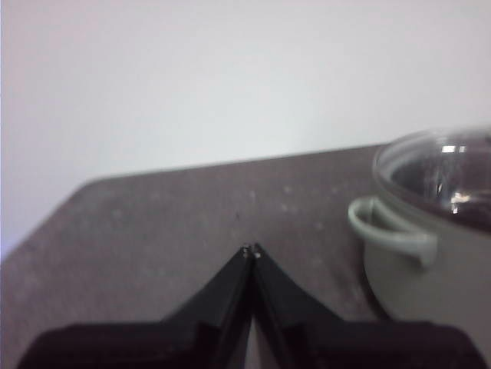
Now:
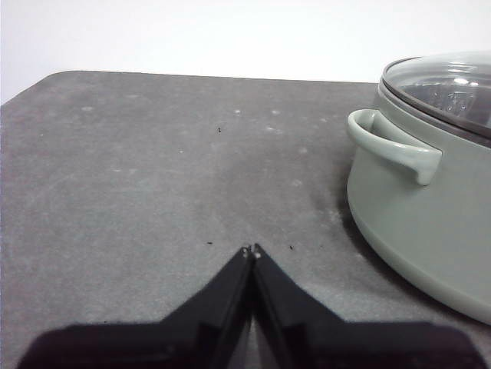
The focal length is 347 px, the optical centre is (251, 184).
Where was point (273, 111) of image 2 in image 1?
[286, 189]
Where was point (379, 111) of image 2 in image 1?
[377, 198]
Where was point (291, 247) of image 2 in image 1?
hidden
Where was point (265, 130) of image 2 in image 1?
[280, 210]
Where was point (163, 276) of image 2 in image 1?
out of view
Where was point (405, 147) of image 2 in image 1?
[403, 236]
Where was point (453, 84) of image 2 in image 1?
[445, 154]
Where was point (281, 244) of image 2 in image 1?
hidden
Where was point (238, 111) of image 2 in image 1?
[253, 194]
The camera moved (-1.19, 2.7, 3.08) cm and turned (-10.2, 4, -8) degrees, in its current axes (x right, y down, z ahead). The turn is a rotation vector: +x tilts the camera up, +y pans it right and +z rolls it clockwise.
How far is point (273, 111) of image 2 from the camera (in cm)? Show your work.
Match in image 1: (286, 189)
Lens distortion: small
Without the rotation = (286, 189) rotated by (10.2, -4, 8) degrees = (265, 130)
Parallax in y = 130 - 111 = 19 px
Pixels from centre = 130 - 184 = -54 px
Depth = (focal length × move down - pixels from centre × move ahead) / parallax = (347 × 2.7 - (-54) × 3.08) / 19 = (936.9 - (-166.32)) / 19 = 1103.22 / 19 = 58.1 cm
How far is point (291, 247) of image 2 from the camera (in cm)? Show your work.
Match in image 1: hidden, so can't triangulate
Depth ≈ 30.7 cm
